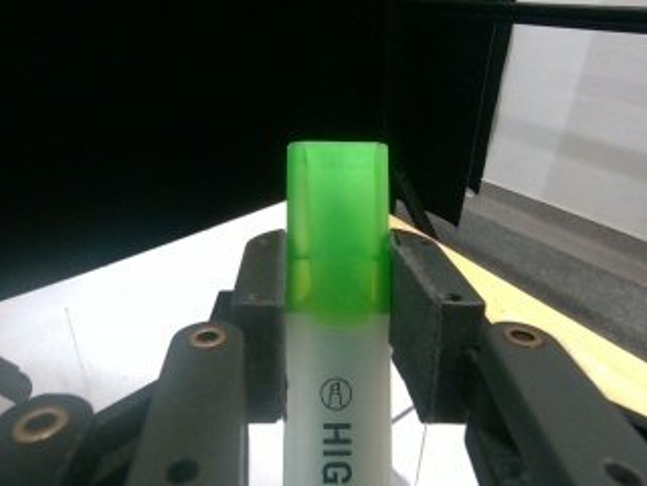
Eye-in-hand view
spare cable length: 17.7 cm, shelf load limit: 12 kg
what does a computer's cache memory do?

Stores frequently used data for fast access

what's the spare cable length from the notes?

The spare cable is 17.7 cm long.

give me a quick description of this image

A dark two-jaw gripper holds a green-capped highlighter upright over a white surface, with a dark panel behind it and a grey floor off to the right.

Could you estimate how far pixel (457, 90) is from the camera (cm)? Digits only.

126.2

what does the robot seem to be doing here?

Gripping a highlighter

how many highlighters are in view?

Just one

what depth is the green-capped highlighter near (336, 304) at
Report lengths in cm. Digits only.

9.0

